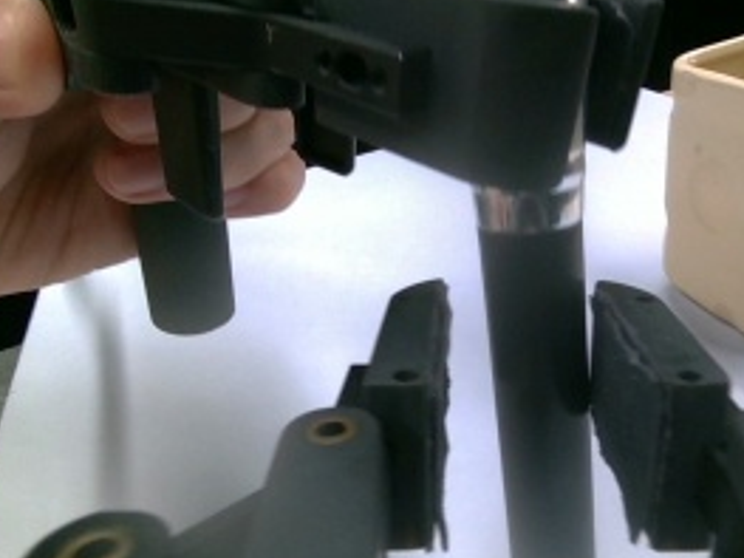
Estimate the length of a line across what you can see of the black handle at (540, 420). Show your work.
Physical size ≈ 1.4 cm
Endpoints: (500, 422), (587, 418)
Apparent size = √((587 - 500)² + (422 - 418)²) = 87 px
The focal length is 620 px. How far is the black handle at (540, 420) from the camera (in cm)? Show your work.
Distance from the camera = focal length · physical size / apparent size = 620 · 1.4 / 87 = 10.0 cm
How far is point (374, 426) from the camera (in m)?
0.073
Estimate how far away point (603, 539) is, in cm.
19.7
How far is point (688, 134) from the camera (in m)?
0.247
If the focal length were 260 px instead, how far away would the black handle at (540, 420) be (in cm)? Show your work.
Distance from the camera = focal length · physical size / apparent size = 260 · 1.4 / 87 = 4.2 cm
